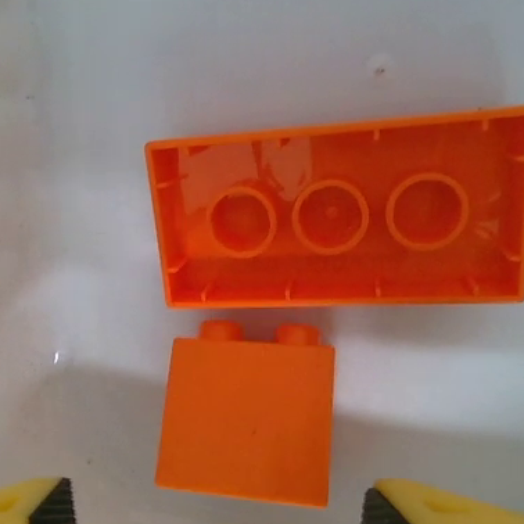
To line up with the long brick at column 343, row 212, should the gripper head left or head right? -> right
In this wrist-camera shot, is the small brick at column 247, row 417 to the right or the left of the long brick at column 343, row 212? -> left
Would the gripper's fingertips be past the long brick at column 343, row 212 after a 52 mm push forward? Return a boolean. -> true
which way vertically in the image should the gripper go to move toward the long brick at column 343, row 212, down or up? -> up
